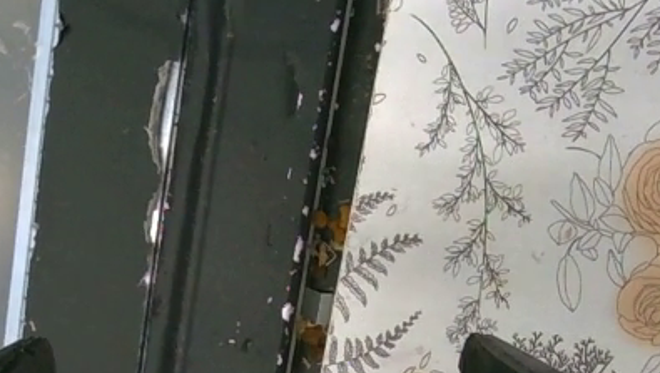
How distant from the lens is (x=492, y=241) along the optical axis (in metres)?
0.278

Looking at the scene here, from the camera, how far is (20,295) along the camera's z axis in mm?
310

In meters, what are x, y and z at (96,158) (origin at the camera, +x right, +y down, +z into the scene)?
(-0.100, -0.012, 0.302)

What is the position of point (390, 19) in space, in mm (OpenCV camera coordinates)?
(22, -62, 285)

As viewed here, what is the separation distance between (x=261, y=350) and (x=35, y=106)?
144mm

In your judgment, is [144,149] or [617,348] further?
[144,149]

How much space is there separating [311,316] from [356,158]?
6.6 cm

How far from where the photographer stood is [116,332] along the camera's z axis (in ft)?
0.987

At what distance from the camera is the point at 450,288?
28.1 centimetres

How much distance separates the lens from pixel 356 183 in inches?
11.30

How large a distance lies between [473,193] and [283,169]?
7.4 centimetres

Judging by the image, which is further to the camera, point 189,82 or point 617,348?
point 189,82

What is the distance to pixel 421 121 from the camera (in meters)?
0.283

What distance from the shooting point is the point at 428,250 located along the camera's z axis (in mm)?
282

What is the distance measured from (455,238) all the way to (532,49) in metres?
0.074

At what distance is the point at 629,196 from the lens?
0.270 m

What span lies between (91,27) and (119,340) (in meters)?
0.133

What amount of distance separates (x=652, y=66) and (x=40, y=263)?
10.00 inches

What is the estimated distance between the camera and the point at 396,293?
0.932 feet

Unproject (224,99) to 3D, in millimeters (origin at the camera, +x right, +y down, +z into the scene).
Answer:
(-43, -35, 295)

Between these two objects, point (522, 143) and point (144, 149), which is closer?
point (522, 143)
